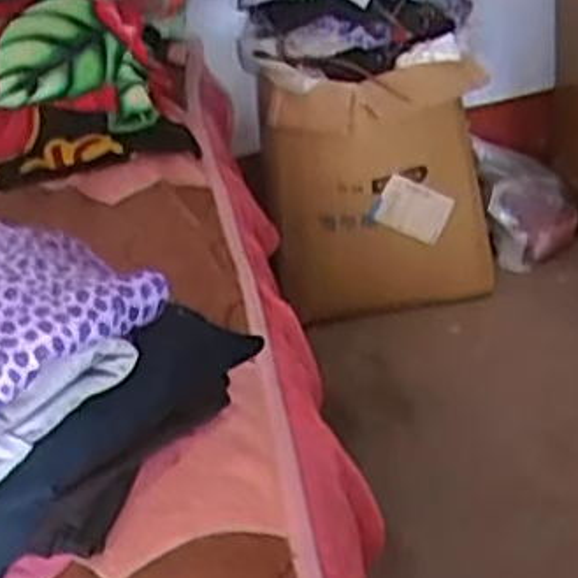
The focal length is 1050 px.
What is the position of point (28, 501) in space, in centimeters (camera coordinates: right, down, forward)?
(-17.3, 14.2, 69.5)

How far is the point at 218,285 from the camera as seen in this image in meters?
1.061

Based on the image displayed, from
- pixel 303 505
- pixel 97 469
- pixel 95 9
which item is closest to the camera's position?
pixel 97 469

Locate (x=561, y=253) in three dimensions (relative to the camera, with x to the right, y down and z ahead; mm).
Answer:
(437, -56, 1672)

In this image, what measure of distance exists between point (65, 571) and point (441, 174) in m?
0.914

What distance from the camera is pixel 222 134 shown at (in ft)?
4.787

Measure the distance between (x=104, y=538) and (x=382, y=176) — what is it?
2.634 feet

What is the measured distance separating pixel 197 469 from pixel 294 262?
758 mm

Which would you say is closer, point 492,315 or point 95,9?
point 95,9

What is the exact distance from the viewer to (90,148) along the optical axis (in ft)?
4.047

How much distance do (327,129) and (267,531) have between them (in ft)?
2.456

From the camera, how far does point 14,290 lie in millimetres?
729

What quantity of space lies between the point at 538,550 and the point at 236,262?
479 mm

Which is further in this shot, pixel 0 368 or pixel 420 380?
pixel 420 380

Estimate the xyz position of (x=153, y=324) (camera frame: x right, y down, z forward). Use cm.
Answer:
(-9.7, 2.6, 75.3)

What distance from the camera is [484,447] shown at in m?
1.374

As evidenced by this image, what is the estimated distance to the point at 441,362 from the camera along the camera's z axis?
1502 millimetres

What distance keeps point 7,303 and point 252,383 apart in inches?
10.56

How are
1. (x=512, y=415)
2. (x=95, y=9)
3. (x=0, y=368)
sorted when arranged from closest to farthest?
(x=0, y=368), (x=95, y=9), (x=512, y=415)

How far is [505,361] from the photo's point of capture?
148.1 cm

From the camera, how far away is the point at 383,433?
142.1 cm

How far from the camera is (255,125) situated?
1581 millimetres

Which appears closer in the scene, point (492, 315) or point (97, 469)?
point (97, 469)
